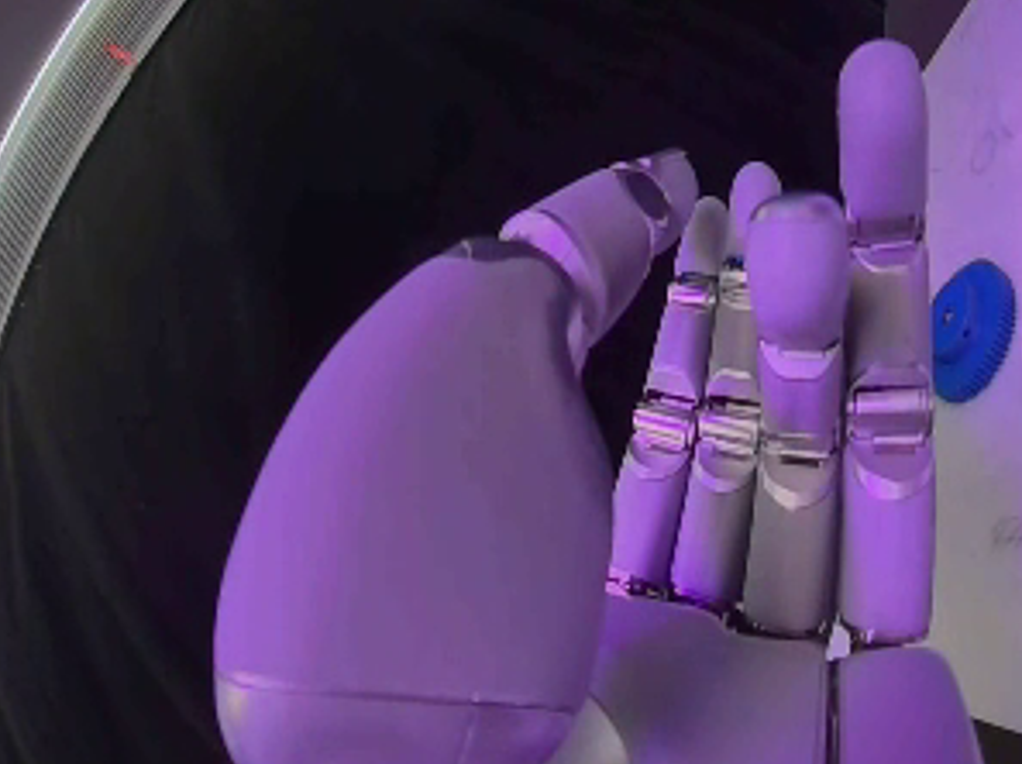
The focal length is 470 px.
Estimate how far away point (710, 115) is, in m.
0.678
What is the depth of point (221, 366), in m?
0.594
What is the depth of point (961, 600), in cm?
13.7
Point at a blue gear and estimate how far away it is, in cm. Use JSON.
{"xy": [975, 311], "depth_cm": 17.3}
